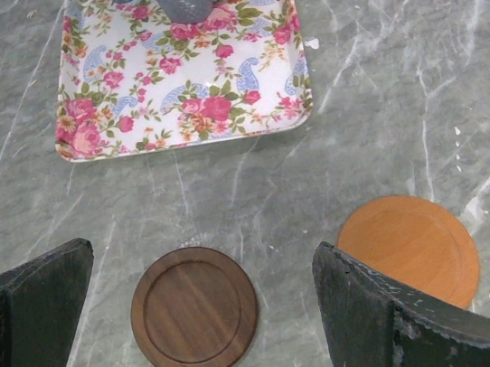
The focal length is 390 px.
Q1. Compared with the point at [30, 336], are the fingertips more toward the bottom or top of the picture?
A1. top

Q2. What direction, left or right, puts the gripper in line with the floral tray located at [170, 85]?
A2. left

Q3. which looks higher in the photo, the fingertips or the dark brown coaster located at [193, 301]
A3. the fingertips

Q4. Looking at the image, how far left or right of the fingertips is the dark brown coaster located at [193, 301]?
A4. left 10 mm

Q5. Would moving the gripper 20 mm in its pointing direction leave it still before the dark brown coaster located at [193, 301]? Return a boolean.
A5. true

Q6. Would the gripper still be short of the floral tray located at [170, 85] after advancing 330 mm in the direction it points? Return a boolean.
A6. false

